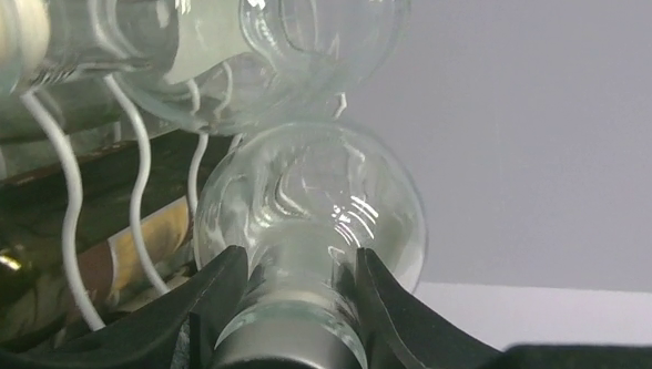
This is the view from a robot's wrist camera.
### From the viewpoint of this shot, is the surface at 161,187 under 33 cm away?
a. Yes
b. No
a. Yes

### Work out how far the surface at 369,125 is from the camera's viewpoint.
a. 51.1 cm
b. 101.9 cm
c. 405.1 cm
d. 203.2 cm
a. 51.1 cm

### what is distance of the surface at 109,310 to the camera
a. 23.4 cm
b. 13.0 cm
a. 23.4 cm

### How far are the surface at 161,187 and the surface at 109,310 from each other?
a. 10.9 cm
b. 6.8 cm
b. 6.8 cm

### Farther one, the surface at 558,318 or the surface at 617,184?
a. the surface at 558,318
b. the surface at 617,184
a. the surface at 558,318

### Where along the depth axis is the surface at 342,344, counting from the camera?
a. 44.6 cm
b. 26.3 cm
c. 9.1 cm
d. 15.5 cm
c. 9.1 cm

